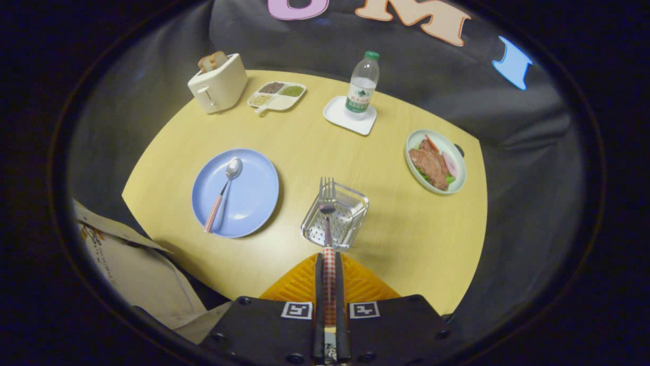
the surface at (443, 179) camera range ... 14 inches
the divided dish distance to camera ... 18 inches
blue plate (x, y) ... (253, 193)
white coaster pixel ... (338, 116)
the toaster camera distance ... 14 inches
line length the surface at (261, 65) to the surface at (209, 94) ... 16 inches
